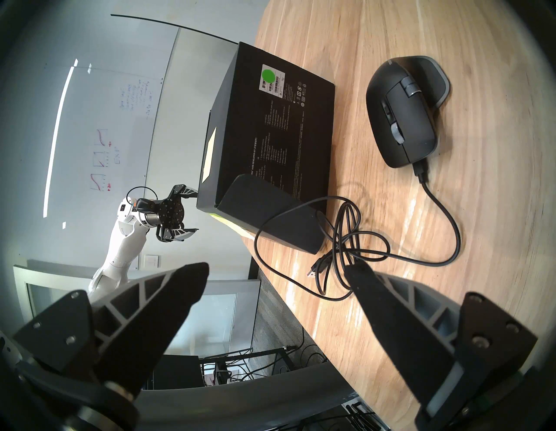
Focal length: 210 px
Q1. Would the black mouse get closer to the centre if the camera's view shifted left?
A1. no

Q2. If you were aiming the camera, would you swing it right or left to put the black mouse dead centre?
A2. right

